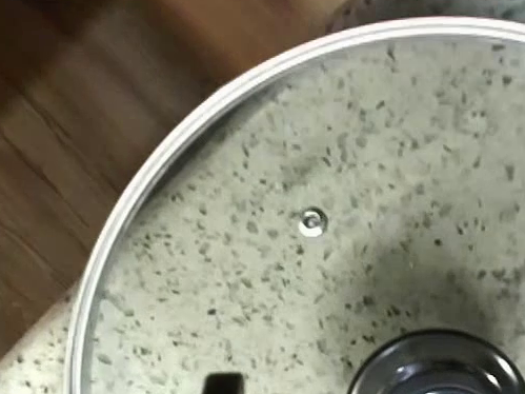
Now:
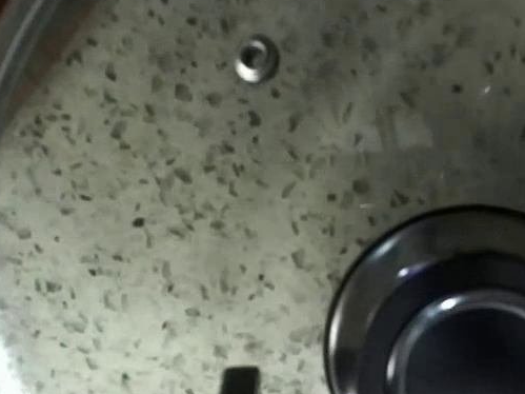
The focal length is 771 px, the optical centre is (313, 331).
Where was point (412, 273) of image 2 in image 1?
[407, 373]
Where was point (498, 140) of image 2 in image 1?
[462, 278]
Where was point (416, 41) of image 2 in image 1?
[412, 209]
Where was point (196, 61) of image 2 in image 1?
[263, 208]
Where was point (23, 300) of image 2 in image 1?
[123, 359]
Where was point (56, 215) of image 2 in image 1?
[154, 302]
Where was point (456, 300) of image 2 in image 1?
out of view
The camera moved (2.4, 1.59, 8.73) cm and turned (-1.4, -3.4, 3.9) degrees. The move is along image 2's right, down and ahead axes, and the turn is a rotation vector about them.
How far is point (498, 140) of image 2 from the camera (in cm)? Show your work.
In image 1: (462, 278)
Lens distortion: small
With the camera's turn undone = (462, 278) rotated by (1.4, 3.4, -3.9) degrees = (506, 246)
Parallax in y = 246 − 140 = 106 px
Pixels from centre = 246 − 331 = -85 px
Depth = (focal length × move down − pixels from centre × move ahead) / parallax = (771 × 1.59 − (-85) × 8.73) / 106 = (1225.89 − (-742.05)) / 106 = 1967.94 / 106 = 18.6 cm
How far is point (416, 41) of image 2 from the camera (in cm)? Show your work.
In image 1: (412, 209)
Lens distortion: small
With the camera's turn undone = (412, 209) rotated by (1.4, 3.4, -3.9) degrees = (450, 180)
Parallax in y = 180 − 41 = 139 px
Pixels from centre = 180 − 331 = -151 px
Depth = (focal length × move down − pixels from centre × move ahead) / parallax = (771 × 1.59 − (-151) × 8.73) / 139 = (1225.89 − (-1318.23)) / 139 = 2544.12 / 139 = 18.3 cm
